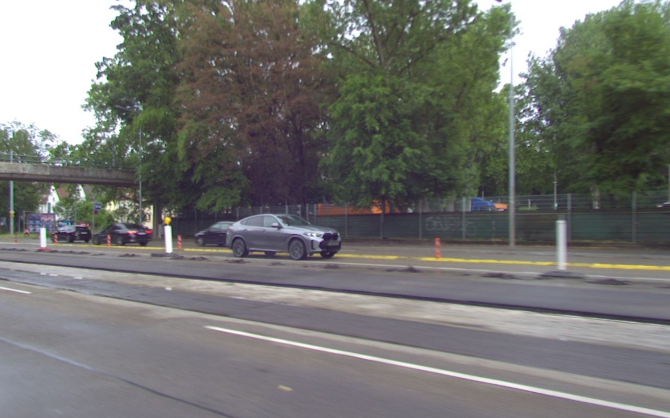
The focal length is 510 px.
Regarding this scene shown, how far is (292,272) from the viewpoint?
14.9 metres

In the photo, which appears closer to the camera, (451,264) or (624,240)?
(451,264)

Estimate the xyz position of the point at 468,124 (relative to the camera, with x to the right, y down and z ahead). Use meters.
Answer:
(8.07, -5.02, 32.11)

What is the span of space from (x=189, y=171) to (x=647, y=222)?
2699 centimetres

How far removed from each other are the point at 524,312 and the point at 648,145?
1712 cm

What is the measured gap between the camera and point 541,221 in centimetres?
2537

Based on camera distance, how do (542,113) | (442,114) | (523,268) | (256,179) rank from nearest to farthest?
(523,268), (442,114), (256,179), (542,113)

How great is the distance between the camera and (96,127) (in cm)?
5634

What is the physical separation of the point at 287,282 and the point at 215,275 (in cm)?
307

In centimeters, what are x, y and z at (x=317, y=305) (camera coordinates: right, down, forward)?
(-34, 177, 955)

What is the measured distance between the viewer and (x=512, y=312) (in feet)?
27.8

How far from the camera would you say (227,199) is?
3608 centimetres

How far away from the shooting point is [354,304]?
965 cm

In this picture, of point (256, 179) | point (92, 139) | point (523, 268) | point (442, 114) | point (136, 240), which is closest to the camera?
point (523, 268)

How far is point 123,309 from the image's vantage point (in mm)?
9338

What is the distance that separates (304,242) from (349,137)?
33.9 feet

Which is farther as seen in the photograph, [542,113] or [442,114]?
[542,113]

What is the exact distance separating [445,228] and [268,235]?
41.6 ft

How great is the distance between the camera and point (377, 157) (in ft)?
91.0

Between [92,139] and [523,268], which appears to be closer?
[523,268]

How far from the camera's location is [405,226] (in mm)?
29592

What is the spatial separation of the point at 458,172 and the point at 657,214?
30.7 ft

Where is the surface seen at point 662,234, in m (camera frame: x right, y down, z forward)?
(13.59, 1.06, 22.68)
